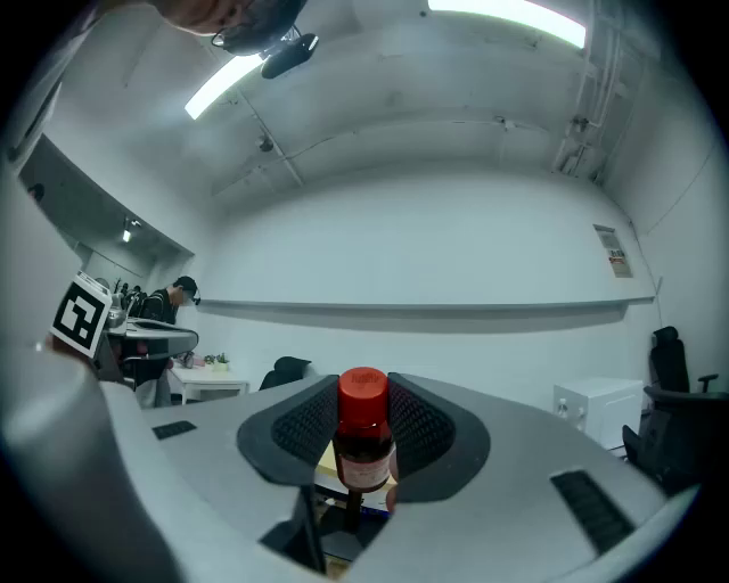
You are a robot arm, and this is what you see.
Tell me which of the surface at <212, 235> and the surface at <332, 148> sits nearer to the lens.
Answer:
surface at <332, 148>
Is the surface at <329, 179> set back farther from the camera than the surface at <281, 356>?
Answer:
Yes
How much distance separates the camera from the surface at <310, 188>? [feet] Number only.
Answer:
6.4
Please determine how far apart the surface at <329, 179> and the surface at <310, 188> are. [feet] Number only.
Answer:
0.9
Checking: how far is the surface at <376, 322> from my camera right now? [feet] Number only.
Answer:
4.0
The surface at <212, 235> and the surface at <332, 148>: distance? [feet] Number only.
Answer:
7.8
Could you work out the distance between the surface at <281, 356> and the surface at <376, 322>? [feet] Number only.
Answer:
2.6
